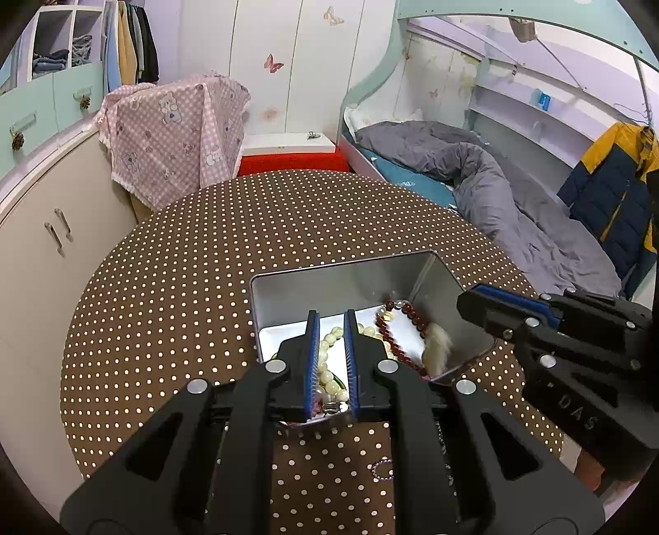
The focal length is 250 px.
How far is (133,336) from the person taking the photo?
0.541 feet

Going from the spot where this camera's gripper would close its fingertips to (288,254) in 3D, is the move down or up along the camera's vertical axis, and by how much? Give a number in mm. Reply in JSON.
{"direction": "up", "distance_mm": 34}

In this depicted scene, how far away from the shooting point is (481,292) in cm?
12.3

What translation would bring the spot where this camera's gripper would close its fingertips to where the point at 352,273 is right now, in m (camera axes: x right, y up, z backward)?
(0.016, 0.022, -0.048)

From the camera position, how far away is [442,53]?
1.31 m

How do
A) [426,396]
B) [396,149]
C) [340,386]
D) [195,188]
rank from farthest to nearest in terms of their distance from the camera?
[396,149] > [195,188] > [340,386] > [426,396]

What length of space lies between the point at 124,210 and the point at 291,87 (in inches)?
47.45

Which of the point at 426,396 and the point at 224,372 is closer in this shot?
the point at 426,396

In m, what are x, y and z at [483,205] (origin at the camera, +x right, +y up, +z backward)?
(0.525, 0.167, -0.750)

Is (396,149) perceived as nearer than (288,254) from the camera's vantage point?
No

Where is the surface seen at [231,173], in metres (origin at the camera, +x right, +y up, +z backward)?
(-0.494, 0.407, -1.163)

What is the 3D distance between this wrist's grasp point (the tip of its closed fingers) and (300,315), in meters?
0.07

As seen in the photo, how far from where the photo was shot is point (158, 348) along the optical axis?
0.16 meters

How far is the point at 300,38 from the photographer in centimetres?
112.5

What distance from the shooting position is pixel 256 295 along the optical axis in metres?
0.16

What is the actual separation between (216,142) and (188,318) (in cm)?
83.0

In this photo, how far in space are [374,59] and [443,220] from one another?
1573 millimetres

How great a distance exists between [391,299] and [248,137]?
155.6 centimetres

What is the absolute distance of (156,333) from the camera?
17.3 cm

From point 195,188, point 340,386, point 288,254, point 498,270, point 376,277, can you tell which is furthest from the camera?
point 195,188

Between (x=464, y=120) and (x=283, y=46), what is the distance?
1562 mm

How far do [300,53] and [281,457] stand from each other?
175.0 cm

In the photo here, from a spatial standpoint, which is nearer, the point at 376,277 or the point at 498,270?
the point at 376,277

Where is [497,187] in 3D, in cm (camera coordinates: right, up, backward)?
(62.4, 25.2, -77.7)

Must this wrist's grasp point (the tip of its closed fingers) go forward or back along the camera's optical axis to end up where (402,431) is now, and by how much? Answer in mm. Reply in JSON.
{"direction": "back", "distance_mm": 80}

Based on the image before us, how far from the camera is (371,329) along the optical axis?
0.667 ft

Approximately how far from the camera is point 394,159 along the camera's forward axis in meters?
1.23
